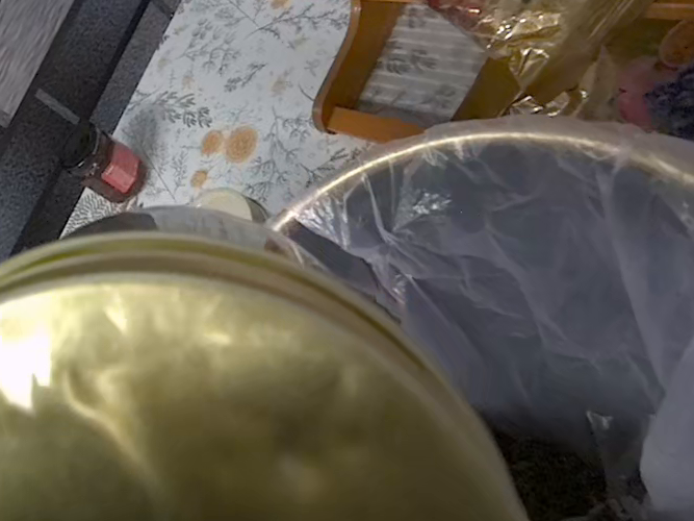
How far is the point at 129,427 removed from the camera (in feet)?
0.221

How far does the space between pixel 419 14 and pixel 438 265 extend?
1.257 feet

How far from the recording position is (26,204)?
2.653ft

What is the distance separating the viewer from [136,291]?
2.61 inches

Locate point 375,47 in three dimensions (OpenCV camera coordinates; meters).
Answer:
(0.021, -0.178, 0.644)

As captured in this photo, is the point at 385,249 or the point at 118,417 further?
the point at 385,249

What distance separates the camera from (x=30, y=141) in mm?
785

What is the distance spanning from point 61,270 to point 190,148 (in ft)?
2.242

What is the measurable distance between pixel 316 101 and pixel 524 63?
27.6 centimetres

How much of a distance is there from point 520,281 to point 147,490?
11.41 inches

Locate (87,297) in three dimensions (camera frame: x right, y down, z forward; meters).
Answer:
(-0.025, 0.004, 0.065)

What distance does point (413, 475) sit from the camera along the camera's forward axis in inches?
2.90

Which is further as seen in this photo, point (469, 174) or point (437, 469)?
point (469, 174)

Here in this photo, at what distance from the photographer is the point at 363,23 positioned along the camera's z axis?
628 millimetres

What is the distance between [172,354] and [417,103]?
1.857 feet

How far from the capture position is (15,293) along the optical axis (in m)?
0.065

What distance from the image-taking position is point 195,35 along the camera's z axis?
2.595 ft

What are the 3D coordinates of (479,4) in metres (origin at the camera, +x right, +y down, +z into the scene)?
(0.064, -0.125, 0.389)

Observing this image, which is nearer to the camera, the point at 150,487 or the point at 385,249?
the point at 150,487

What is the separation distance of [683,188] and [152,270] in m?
0.201

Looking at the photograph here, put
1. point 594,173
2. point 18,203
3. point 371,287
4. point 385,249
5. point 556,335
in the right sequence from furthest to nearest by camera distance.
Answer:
1. point 18,203
2. point 556,335
3. point 371,287
4. point 385,249
5. point 594,173

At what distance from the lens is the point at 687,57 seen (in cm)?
48.2

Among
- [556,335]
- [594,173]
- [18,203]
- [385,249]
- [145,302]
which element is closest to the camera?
[145,302]
